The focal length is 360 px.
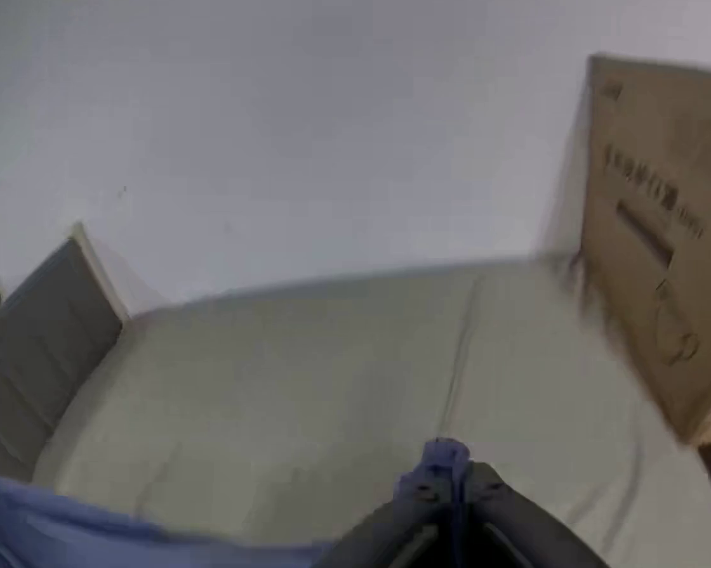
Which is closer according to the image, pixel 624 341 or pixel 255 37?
pixel 624 341

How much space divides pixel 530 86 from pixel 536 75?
0.095ft

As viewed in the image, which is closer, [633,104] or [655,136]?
[655,136]

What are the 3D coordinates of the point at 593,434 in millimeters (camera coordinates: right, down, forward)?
(333, 217, 405)

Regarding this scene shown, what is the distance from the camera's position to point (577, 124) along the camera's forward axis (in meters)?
0.648

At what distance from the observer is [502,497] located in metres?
0.075

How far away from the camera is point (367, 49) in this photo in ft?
2.188

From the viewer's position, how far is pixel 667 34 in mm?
444

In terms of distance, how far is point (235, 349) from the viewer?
80.7 centimetres

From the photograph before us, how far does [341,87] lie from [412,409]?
664 mm

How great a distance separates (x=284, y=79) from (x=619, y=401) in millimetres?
911

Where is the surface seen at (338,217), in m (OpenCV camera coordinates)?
(-0.045, -0.165, 0.898)

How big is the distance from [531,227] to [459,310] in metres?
0.306

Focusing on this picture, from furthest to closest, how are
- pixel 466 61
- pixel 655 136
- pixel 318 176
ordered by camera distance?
1. pixel 318 176
2. pixel 466 61
3. pixel 655 136

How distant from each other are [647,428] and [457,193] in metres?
0.634

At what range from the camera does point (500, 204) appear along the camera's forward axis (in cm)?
79.3

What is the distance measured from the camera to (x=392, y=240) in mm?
902

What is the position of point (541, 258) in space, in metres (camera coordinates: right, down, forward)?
(0.451, -0.070, 0.804)

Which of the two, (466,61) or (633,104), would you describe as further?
(466,61)

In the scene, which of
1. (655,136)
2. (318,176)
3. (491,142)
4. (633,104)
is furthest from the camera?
(318,176)

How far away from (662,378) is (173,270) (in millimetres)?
1280

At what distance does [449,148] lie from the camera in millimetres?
752

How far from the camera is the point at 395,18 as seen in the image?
617 millimetres
